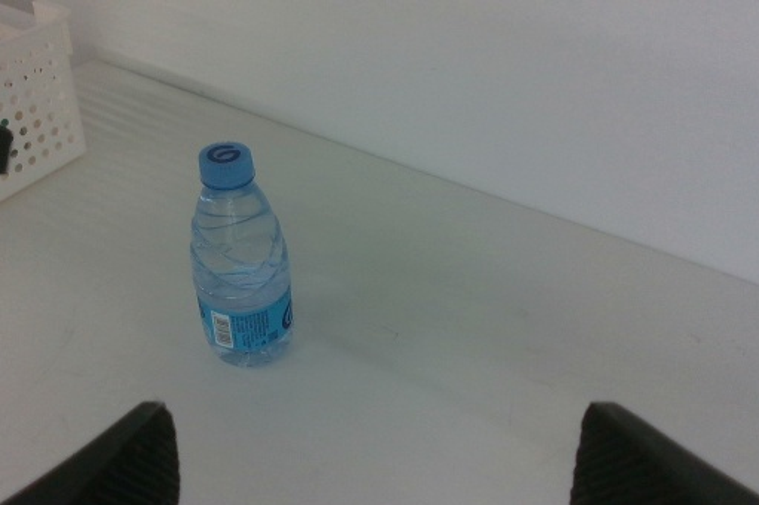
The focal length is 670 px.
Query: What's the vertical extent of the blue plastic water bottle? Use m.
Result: 0.16 metres
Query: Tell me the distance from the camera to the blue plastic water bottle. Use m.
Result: 0.42 metres
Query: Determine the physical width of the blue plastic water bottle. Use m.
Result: 0.06 metres
